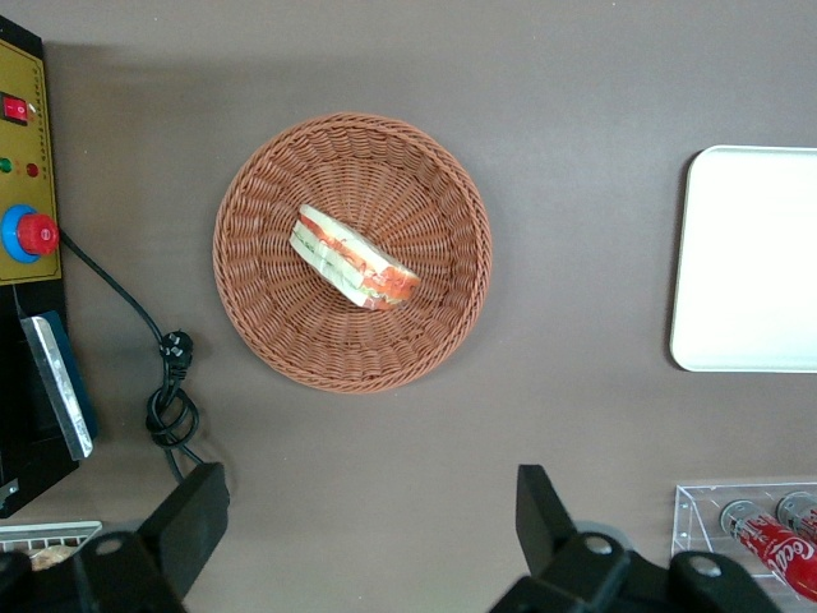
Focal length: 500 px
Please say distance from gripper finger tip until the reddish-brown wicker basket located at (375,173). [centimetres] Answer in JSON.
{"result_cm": 43.5}

